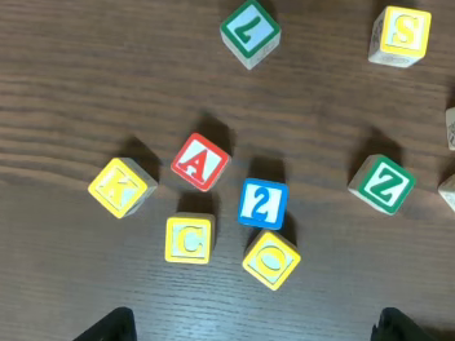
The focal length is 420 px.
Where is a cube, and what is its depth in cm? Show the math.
Position in the image: (199, 162)
Opposite edges: (180, 149), (218, 175)
Apparent size = sqrt((218 - 180)^2 + (175 - 149)^2) = 46 px
Physical size: about 3.1 cm
Depth = focal length * physical size / apparent size = 420 * 3.1 / 46 = 28.3 cm
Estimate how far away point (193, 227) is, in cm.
27.9
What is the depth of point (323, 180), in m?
0.307
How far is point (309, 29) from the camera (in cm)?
30.3
